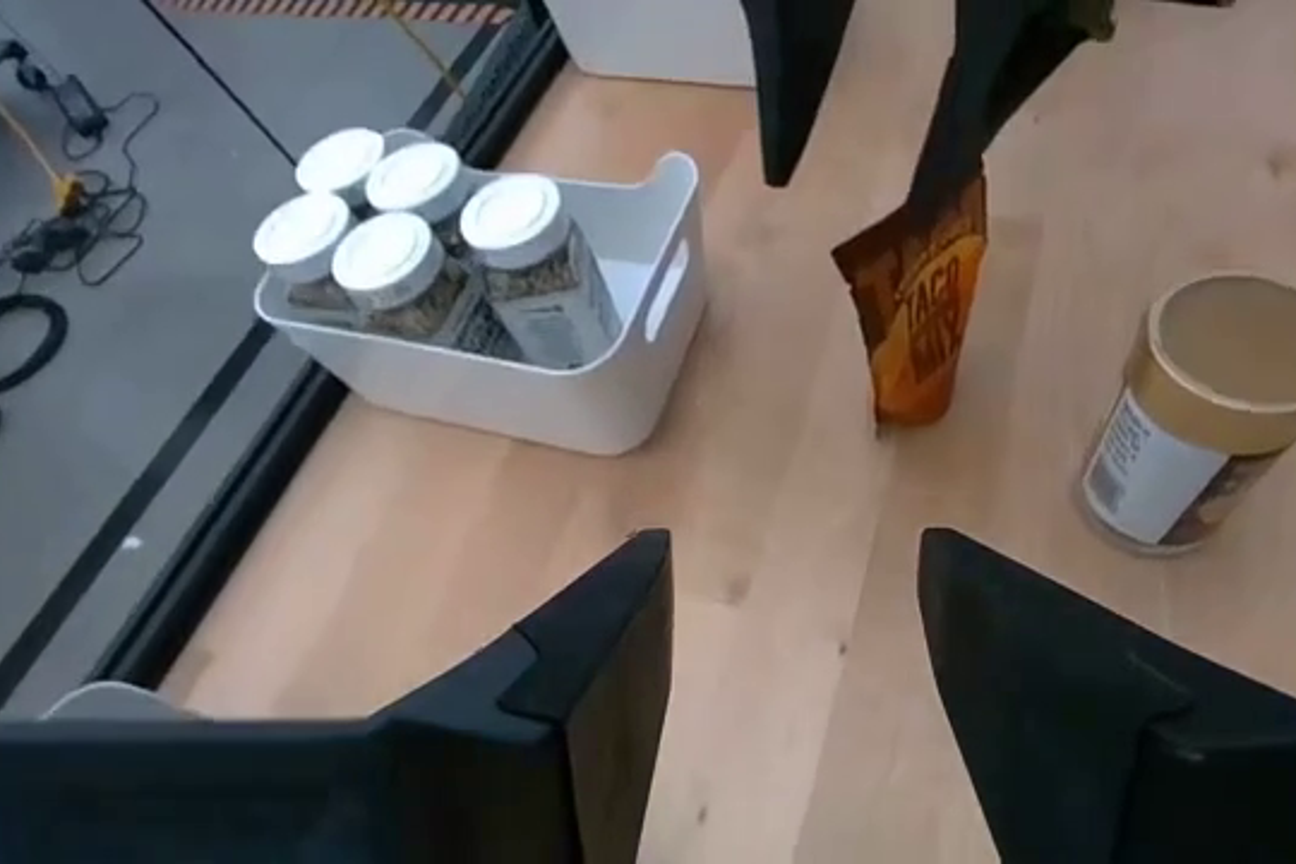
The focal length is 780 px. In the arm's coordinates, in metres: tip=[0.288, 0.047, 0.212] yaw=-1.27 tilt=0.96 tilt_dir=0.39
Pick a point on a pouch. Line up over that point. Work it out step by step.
Pouch: pixel (922, 313)
Going straight down, the gripper lands at: (824, 824)
Error right in the image ≈ 0.053 m
Error up in the image ≈ 0.173 m
Image right, in the arm's axes = (cos(yaw), sin(yaw)) = (cos(-1.27), sin(-1.27)) = (0.296, -0.955)
Image up, in the arm's axes = (-sin(yaw), cos(yaw)) = (0.955, 0.296)
Move = error right · image right + error up · image up = 0.053 · (0.296, -0.955) + 0.173 · (0.955, 0.296) = (0.181, 0.001) m
Goal = tip + move = (0.288, 0.047) + (0.181, 0.001) = (0.469, 0.048) m
Distance to move = √(0.181² + 0.001²) = 0.181 m
Already lined up (within 0.02 m)? 0.181 ≥ 0.02, so no
